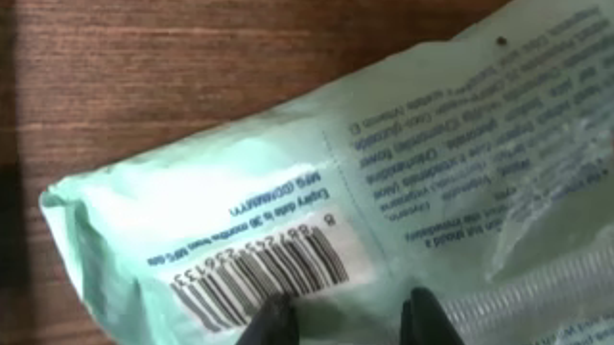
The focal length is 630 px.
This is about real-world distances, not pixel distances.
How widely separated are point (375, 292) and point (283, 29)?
0.149 feet

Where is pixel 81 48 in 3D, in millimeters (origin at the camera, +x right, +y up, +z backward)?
(-34, 19, -96)

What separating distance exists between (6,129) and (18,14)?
1.7 centimetres

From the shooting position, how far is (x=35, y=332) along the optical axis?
0.11 meters

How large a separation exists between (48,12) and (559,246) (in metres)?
0.09

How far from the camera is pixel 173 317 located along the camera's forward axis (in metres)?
0.10

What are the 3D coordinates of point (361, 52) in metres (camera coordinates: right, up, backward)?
(0.010, 0.021, -0.107)

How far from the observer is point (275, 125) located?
0.306 feet

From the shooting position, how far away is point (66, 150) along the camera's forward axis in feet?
0.33

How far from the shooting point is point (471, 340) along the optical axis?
0.350ft

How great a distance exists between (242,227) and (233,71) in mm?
26

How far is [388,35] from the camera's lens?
108 mm

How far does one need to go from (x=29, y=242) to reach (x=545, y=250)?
0.275 feet

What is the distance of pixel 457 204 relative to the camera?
9.7 centimetres

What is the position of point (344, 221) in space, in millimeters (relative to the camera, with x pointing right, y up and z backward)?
(6, -7, -96)

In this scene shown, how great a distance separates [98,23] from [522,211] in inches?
2.89

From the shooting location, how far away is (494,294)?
0.343 ft

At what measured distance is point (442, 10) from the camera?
109mm
